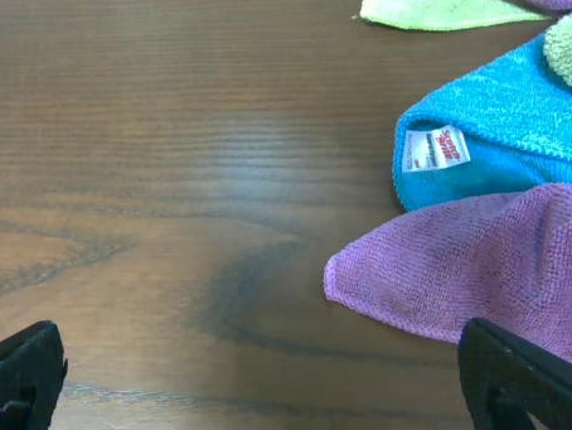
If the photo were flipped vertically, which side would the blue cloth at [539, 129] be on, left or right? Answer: right
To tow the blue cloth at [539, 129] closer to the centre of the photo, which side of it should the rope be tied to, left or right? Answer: left
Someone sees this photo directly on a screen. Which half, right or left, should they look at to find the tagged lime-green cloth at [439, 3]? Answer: right
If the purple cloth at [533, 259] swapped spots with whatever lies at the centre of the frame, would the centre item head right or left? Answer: right
